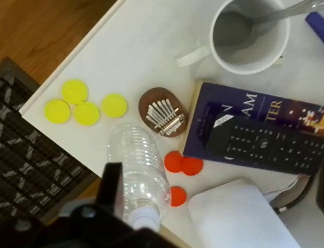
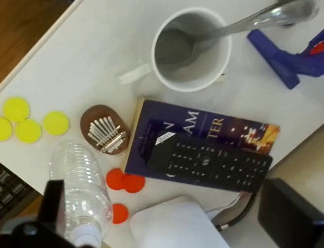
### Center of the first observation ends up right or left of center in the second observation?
left

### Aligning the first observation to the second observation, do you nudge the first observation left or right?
left

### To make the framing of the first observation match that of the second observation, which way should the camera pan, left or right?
right

